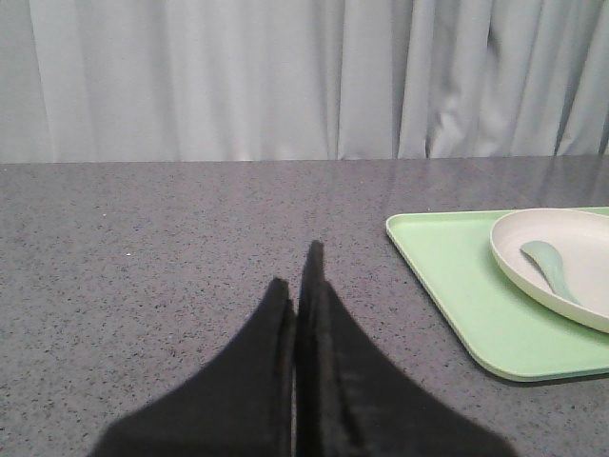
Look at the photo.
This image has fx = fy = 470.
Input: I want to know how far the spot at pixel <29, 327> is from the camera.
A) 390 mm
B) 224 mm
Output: A) 390 mm
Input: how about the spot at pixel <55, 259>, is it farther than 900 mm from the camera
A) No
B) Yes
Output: A) No
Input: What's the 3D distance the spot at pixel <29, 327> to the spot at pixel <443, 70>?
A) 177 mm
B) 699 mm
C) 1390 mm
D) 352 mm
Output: B) 699 mm
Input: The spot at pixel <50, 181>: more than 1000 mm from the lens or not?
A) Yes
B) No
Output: B) No
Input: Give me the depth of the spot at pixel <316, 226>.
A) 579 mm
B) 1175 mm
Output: A) 579 mm
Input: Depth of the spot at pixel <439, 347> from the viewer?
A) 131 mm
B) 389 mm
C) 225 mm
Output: B) 389 mm
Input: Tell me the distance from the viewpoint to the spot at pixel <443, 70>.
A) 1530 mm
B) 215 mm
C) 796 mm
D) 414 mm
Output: C) 796 mm
